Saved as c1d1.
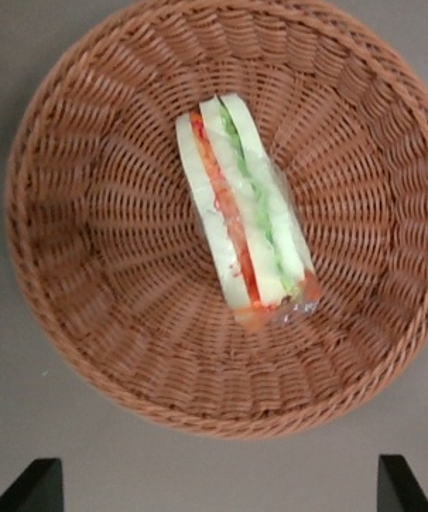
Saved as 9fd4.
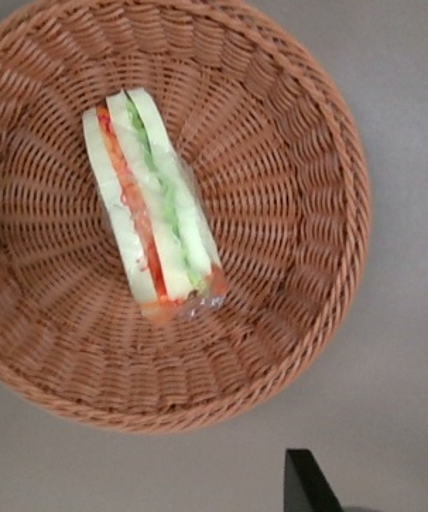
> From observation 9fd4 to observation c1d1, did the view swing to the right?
no
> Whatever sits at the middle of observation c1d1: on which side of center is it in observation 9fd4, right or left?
left
